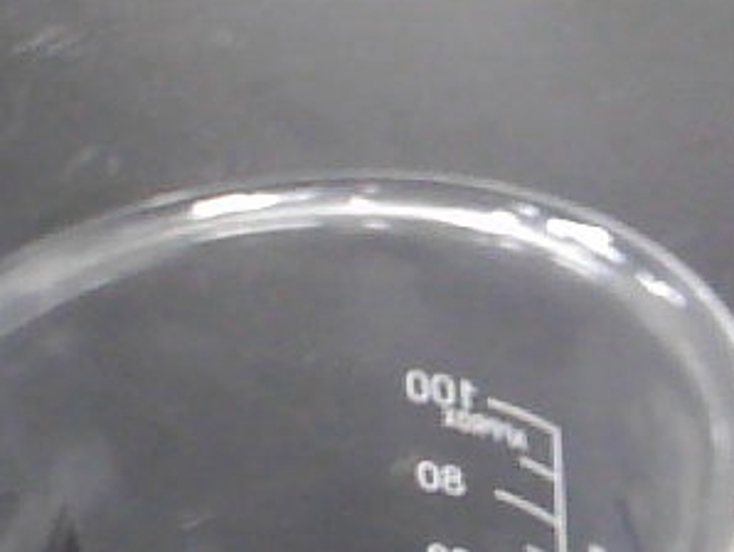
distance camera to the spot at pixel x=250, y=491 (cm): 12.9
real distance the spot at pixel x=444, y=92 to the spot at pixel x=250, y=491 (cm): 22.5
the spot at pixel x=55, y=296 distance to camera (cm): 11.2
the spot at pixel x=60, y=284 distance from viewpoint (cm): 11.3
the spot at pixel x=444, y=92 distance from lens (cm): 33.8
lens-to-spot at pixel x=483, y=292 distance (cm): 11.5
